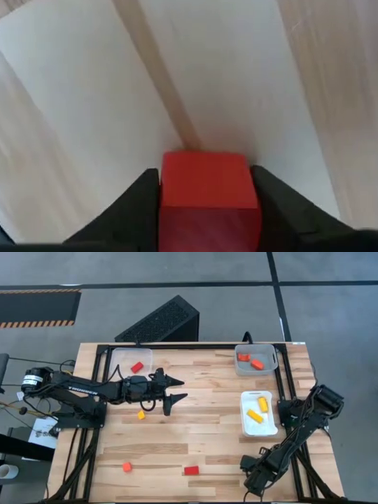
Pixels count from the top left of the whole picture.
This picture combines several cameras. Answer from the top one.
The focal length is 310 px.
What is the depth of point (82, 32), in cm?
9.4
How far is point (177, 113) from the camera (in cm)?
10.2
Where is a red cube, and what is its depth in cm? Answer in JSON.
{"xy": [205, 212], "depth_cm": 8.2}
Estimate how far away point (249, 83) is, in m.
0.095
